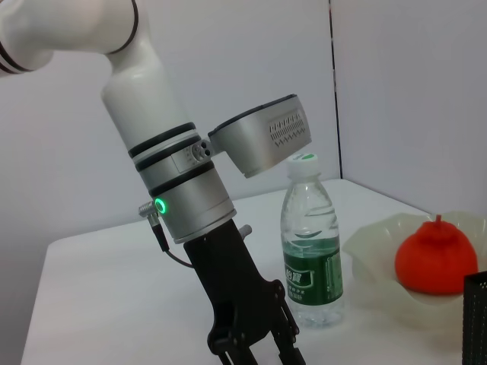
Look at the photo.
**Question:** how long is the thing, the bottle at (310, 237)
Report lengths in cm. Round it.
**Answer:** That's around 18 cm.

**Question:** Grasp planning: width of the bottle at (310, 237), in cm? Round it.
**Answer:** Best guess: 6 cm.

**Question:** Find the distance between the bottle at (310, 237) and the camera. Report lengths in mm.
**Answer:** Roughly 453 mm from the viewpoint.

